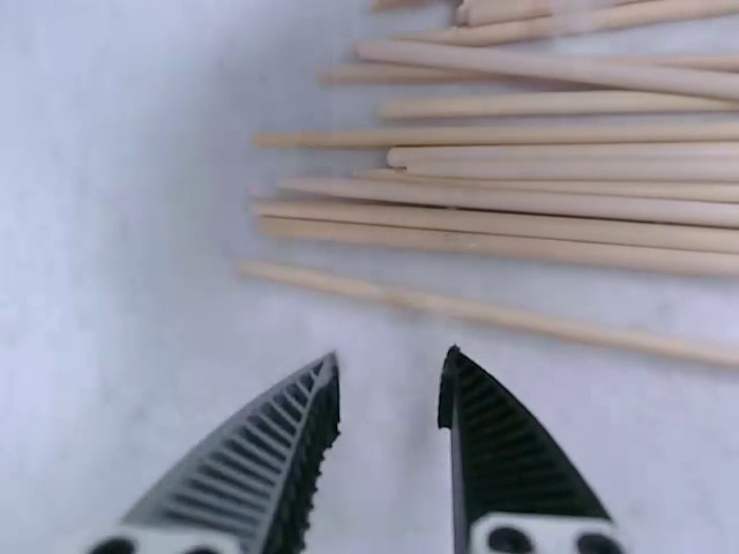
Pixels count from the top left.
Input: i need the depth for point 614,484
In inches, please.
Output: 4.9 inches.
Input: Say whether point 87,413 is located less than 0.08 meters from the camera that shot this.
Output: No.
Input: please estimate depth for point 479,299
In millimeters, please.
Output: 139 millimeters.
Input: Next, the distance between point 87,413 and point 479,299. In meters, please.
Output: 0.126 meters.
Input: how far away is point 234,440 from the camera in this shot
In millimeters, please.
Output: 99 millimeters.
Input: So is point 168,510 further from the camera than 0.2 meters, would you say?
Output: No.
